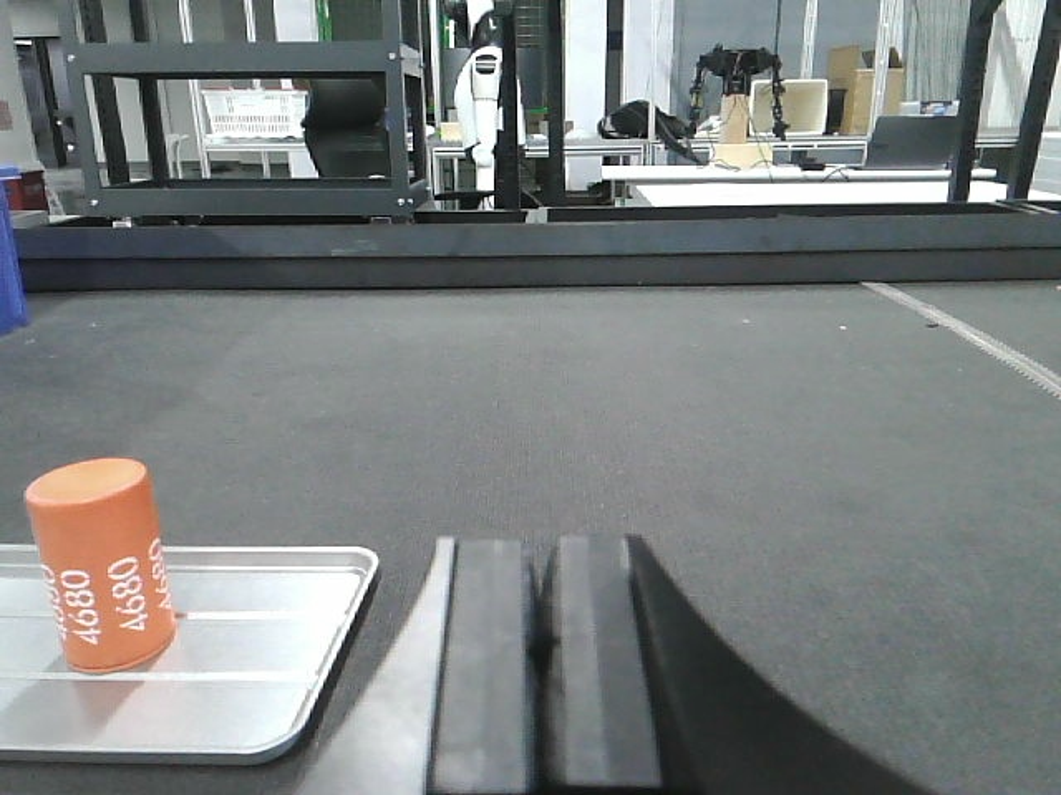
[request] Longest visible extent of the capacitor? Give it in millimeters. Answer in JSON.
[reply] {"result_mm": 92}
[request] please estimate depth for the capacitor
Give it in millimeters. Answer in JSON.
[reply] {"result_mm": 337}
